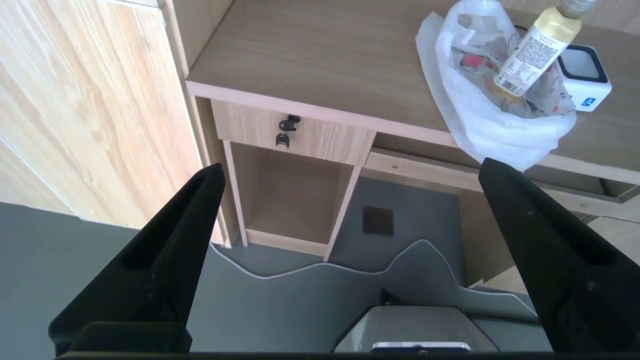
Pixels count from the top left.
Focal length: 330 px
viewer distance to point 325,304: 106 centimeters.
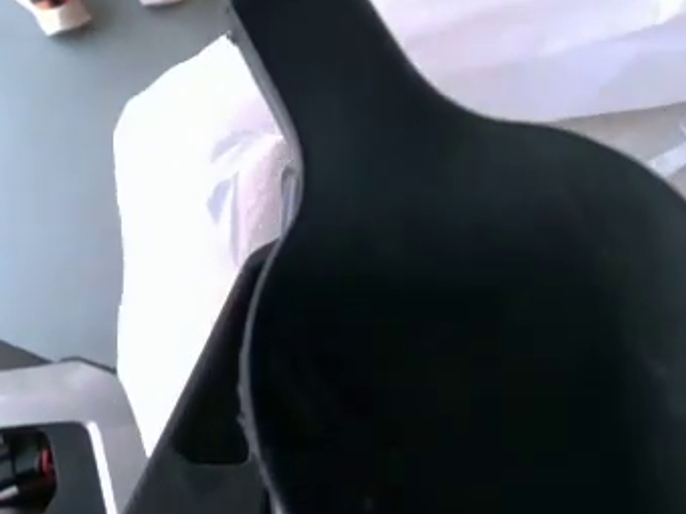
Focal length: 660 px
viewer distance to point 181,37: 139 centimeters.
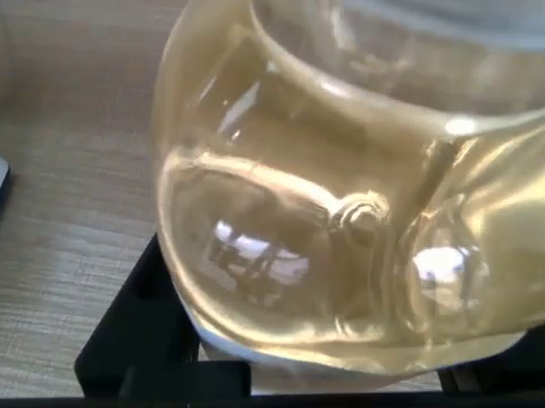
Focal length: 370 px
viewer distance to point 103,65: 28 centimeters.
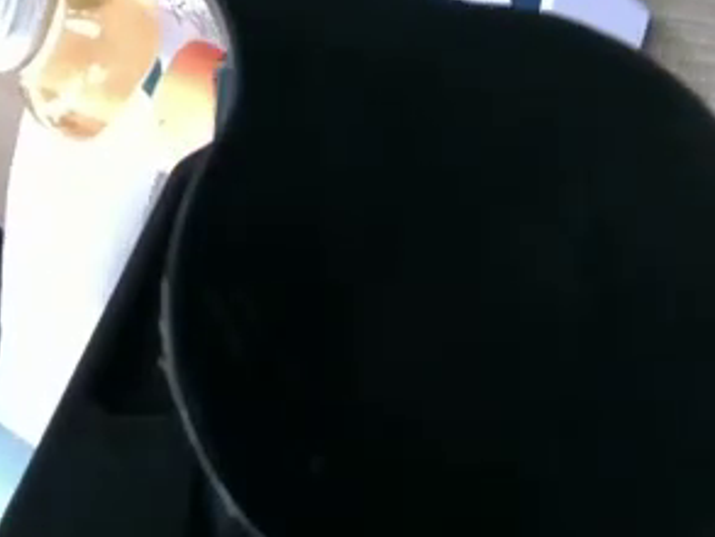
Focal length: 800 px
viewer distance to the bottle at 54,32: 27 centimeters.
